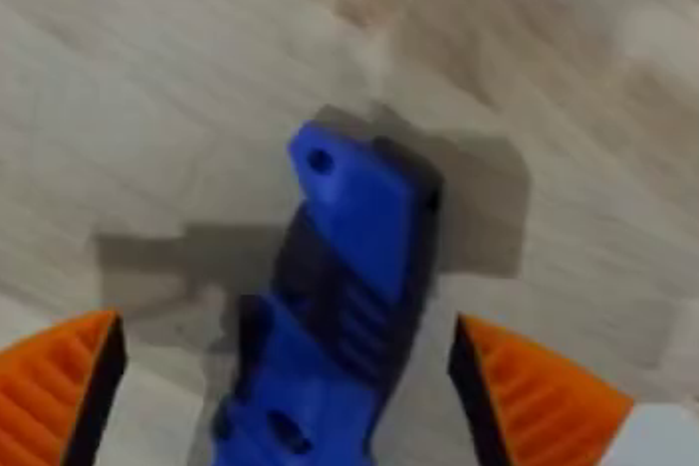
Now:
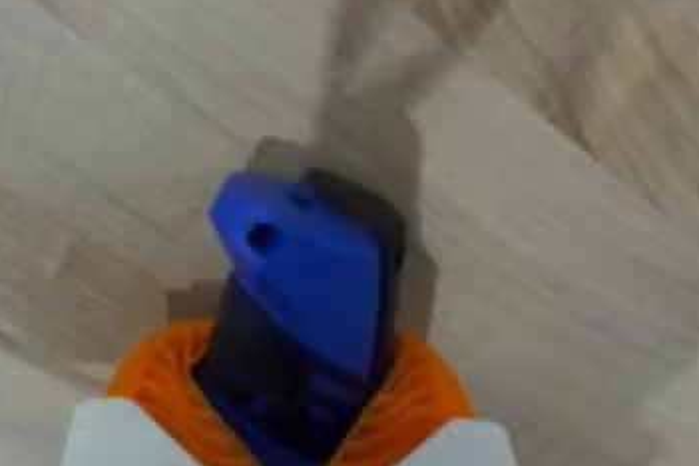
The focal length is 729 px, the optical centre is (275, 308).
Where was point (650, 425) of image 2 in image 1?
[593, 344]
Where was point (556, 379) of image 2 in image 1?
[504, 308]
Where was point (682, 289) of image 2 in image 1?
[596, 219]
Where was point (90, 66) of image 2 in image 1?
[97, 79]
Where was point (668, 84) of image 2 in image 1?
[550, 48]
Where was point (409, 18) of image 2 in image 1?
[335, 17]
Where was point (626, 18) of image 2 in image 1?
out of view
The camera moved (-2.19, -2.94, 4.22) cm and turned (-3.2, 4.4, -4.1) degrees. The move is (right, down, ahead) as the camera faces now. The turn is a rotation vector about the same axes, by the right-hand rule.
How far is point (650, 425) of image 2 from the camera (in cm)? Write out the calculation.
In image 1: (593, 344)
Lens distortion: small
Corrected for the turn = (593, 344) rotated by (3.2, -4.4, 4.1) degrees = (526, 323)
Disparity in x = 526 - 650 = -124 px
Pixels from centre = 526 - 275 = 251 px
Depth = (focal length * move right - pixels from centre * move ahead) / disparity = (729 * (-2.19) - 251 * 4.22) / (-124) = (-1596.51 - 1059.22) / (-124) = -2655.73 / (-124) = 21.4 cm
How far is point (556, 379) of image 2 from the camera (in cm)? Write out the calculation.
In image 1: (504, 308)
Lens distortion: small
Corrected for the turn = (504, 308) rotated by (3.2, -4.4, 4.1) degrees = (445, 282)
Disparity in x = 445 - 556 = -111 px
Pixels from centre = 445 - 275 = 170 px
Depth = (focal length * move right - pixels from centre * move ahead) / disparity = (729 * (-2.19) - 170 * 4.22) / (-111) = (-1596.51 - 717.4) / (-111) = -2313.91 / (-111) = 20.8 cm
